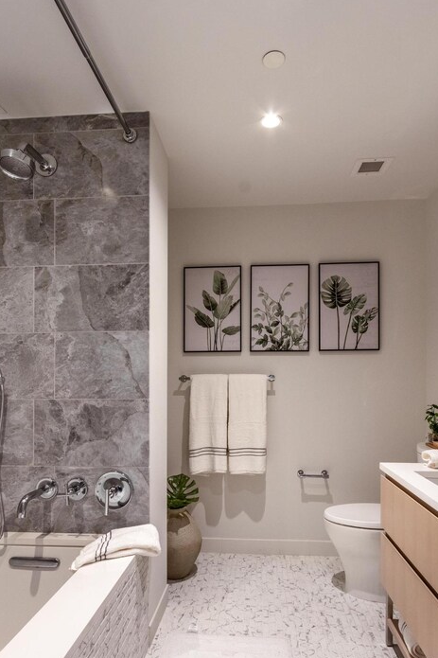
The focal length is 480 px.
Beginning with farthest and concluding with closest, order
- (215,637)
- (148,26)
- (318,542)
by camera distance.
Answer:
(318,542), (215,637), (148,26)

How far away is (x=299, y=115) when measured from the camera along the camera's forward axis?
2231mm

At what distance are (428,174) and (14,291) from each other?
2.31 meters

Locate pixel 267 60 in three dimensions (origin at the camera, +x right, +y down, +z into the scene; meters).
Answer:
(0.18, -0.97, 1.86)

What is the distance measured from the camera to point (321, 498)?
10.0 feet

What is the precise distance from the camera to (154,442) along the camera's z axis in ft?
7.00

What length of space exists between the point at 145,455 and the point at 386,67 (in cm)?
180

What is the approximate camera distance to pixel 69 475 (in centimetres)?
209

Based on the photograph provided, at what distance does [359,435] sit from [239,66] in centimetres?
220

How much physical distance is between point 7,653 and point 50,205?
1.74 metres

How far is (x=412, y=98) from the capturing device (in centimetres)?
211

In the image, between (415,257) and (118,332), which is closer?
(118,332)

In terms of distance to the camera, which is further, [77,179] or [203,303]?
[203,303]

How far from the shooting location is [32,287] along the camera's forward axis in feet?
7.16

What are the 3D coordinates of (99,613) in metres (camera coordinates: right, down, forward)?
(-0.36, 0.87, 1.39)

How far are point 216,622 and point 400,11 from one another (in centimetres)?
254

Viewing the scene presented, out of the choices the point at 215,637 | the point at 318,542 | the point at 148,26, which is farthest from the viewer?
the point at 318,542

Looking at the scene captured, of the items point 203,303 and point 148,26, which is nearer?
point 148,26

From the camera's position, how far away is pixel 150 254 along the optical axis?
2.16 m

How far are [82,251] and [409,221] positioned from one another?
2107 millimetres

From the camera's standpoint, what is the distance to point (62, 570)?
192 centimetres

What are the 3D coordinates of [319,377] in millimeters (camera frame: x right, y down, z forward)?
(658, 322, 3134)

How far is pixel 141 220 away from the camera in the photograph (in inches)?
84.7
